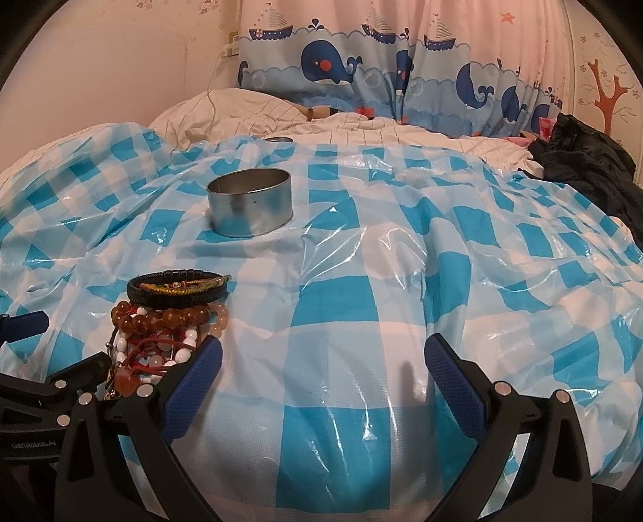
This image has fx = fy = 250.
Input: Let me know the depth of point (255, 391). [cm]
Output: 11.2
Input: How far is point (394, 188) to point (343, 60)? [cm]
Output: 94.8
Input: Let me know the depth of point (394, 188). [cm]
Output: 29.9
